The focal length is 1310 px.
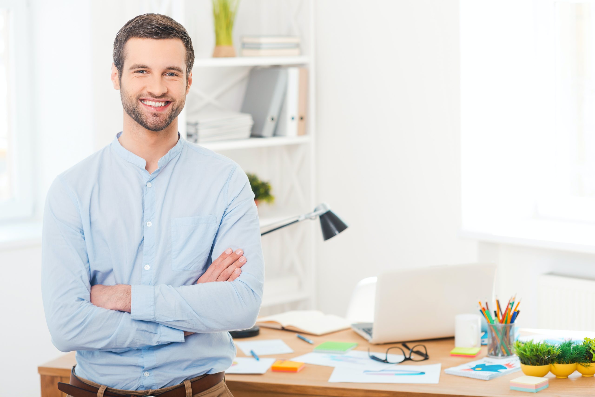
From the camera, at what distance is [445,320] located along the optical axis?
170 inches

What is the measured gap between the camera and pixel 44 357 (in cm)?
621

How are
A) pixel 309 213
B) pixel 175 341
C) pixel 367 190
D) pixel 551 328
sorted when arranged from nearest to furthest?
pixel 175 341
pixel 309 213
pixel 551 328
pixel 367 190

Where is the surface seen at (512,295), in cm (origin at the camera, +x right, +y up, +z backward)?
(97, -44, -592)

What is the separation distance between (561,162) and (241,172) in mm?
2977

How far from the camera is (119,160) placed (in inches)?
129

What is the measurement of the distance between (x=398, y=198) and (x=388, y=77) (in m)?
0.61

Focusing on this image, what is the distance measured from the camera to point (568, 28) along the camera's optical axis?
230 inches

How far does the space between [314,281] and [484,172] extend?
1.63 m

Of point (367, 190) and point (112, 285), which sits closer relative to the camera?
point (112, 285)

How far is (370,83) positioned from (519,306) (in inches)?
59.8

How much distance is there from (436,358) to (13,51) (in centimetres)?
321

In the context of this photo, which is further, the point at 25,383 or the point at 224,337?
the point at 25,383

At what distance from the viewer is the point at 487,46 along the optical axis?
598 cm

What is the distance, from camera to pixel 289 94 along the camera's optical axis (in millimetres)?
6944

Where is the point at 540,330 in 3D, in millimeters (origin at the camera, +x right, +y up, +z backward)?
(844, -460, -4548)

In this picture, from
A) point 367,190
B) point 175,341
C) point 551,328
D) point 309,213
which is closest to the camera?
point 175,341

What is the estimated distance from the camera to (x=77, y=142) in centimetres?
633

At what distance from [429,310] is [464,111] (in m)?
1.85

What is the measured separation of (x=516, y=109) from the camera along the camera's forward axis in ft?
20.1

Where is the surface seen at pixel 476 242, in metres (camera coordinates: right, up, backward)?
(0.82, -0.20, -5.96)

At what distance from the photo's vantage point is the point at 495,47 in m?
6.01

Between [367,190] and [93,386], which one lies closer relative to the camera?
[93,386]
